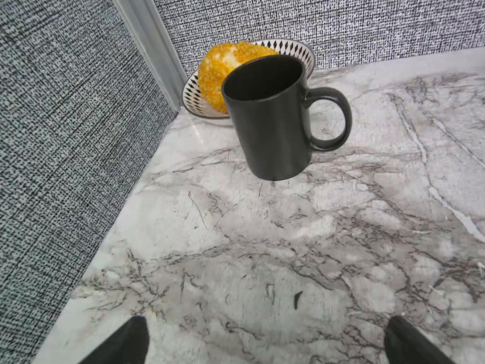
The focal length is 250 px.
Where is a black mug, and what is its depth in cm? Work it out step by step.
Pixel: (275, 122)
Endpoints: (236, 132), (341, 92)
Span in pixels = √((341 − 236)² + (132 − 92)²) = 112 px
True span ≈ 10.2 cm
Distance from the camera = focal length × true span / span in pixels = 250 × 10.2 / 112 = 22.8 cm
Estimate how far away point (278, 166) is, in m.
0.260
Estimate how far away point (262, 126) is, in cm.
23.1
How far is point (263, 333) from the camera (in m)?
0.187
